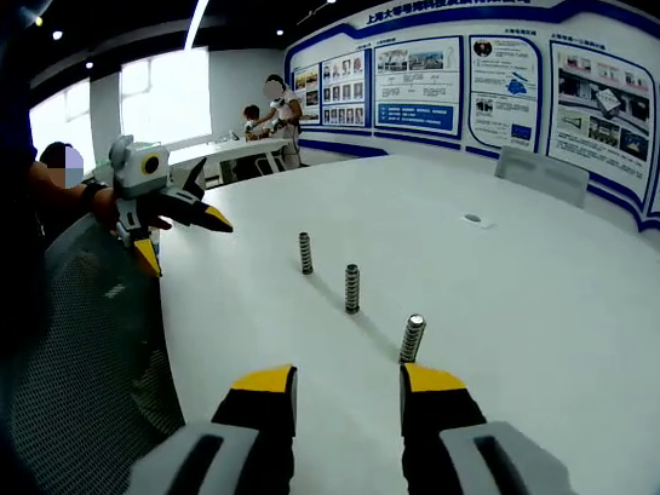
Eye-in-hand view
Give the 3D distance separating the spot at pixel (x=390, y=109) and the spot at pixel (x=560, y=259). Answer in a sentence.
A string stretched from the spot at pixel (x=390, y=109) to the spot at pixel (x=560, y=259) would measure 2.75 m.

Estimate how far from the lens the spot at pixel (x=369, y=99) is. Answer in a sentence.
The spot at pixel (x=369, y=99) has a depth from the camera of 2.75 m.

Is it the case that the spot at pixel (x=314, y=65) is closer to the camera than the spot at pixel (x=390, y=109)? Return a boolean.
false

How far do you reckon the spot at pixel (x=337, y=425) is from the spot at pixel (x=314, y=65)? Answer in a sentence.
The segment joining the spot at pixel (x=337, y=425) and the spot at pixel (x=314, y=65) has a length of 4.44 m.

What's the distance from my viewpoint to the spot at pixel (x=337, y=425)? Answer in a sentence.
From the viewpoint of this photo, the spot at pixel (x=337, y=425) is 0.17 m away.

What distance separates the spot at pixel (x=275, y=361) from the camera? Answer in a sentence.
Along the camera's viewing axis, the spot at pixel (x=275, y=361) is 0.23 m out.

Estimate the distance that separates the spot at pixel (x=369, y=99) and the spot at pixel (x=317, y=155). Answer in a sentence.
The spot at pixel (x=369, y=99) and the spot at pixel (x=317, y=155) are 1.56 m apart.

